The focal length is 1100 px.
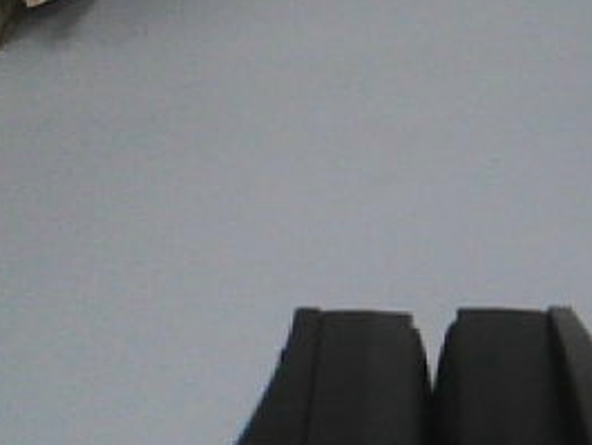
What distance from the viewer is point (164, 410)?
1356mm

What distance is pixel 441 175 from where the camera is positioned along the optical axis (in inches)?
66.49

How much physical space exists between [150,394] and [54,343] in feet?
0.52

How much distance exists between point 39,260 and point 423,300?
1.738 ft

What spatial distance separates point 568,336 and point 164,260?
4.794 ft

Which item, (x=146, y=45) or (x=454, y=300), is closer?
(x=454, y=300)

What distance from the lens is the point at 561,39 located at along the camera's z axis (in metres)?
2.01

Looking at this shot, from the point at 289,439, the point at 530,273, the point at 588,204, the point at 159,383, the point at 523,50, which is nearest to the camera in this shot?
the point at 289,439

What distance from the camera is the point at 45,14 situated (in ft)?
7.12

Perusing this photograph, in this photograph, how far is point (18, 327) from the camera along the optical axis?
4.870 ft

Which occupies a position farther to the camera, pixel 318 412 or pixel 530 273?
pixel 530 273

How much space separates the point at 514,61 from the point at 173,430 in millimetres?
966

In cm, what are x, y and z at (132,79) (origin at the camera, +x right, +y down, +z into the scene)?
(-28.2, -25.0, 195.7)

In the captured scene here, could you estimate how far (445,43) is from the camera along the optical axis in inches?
79.08

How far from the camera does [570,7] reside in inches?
82.96

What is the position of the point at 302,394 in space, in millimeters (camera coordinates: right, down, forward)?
(1, 16, 109)

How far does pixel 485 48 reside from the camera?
6.547 ft

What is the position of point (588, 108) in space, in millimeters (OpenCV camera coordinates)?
(493, -190, 1821)

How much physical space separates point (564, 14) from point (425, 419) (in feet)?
6.83

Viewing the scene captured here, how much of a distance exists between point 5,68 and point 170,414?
35.63 inches

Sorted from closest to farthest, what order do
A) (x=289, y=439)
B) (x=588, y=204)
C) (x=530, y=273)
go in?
(x=289, y=439) < (x=530, y=273) < (x=588, y=204)

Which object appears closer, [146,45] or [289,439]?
[289,439]

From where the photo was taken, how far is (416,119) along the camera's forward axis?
1.81m
